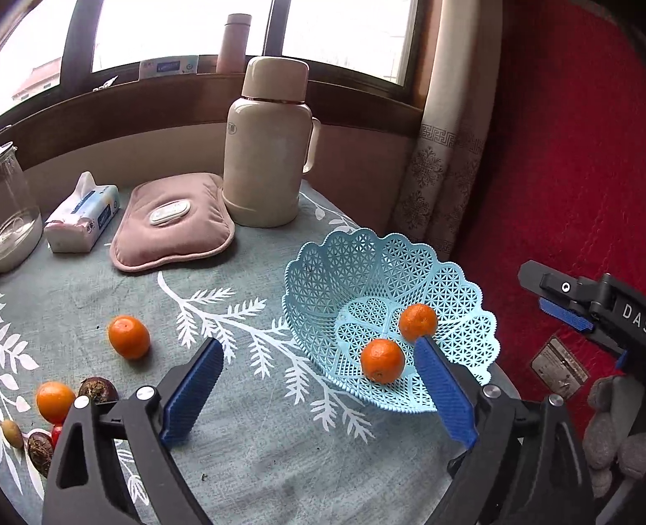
Q1. So how much further back is the spot at (375, 292) than the spot at (174, 412), then? A rough figure will do.
A1. 0.24 m

Q2. Tell me how far it is between the spot at (174, 412) and the spot at (270, 339). A rough figure will do.
A2. 0.17 m

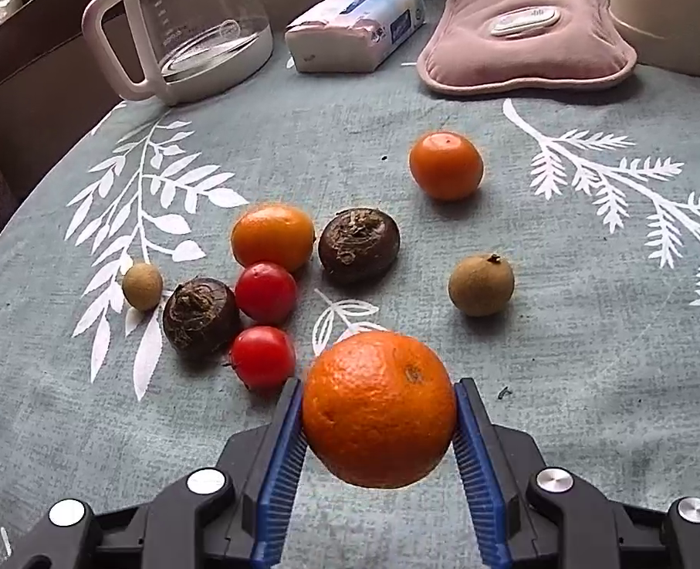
Q3. So how much further back is the spot at (130, 379) than the spot at (424, 502), then? A rough figure will do.
A3. 0.08 m

Q4. Tell me how far it is between the spot at (424, 502) and the spot at (239, 164). A rough figure will do.
A4. 0.27 m

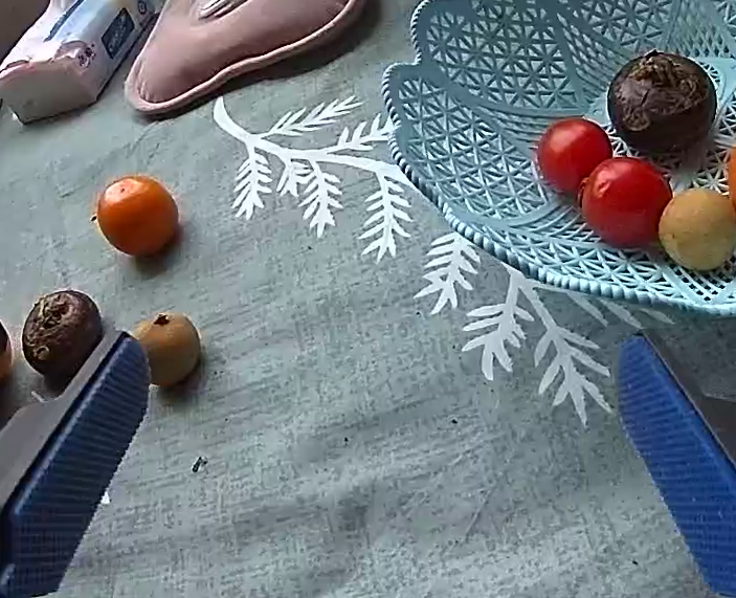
Q5. So how much further back is the spot at (89, 128) than the spot at (399, 174), then? A rough figure will do.
A5. 0.13 m

Q6. Tell me how far it is between the spot at (543, 176) and the spot at (406, 494). A rough figure will do.
A6. 0.12 m

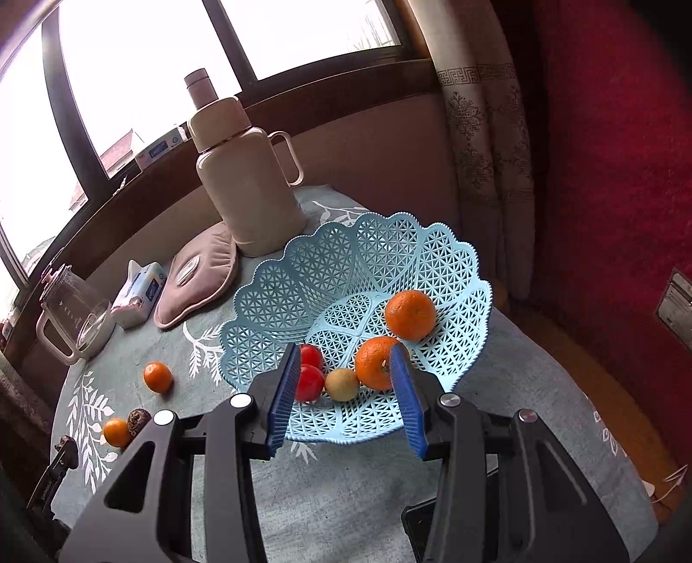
Q7. So how much further back is the spot at (421, 326) than the spot at (257, 405), then? A rough figure will do.
A7. 0.11 m

Q8. Tell me how far it is between the spot at (257, 405) and the spot at (175, 464). A rough figure will do.
A8. 0.04 m

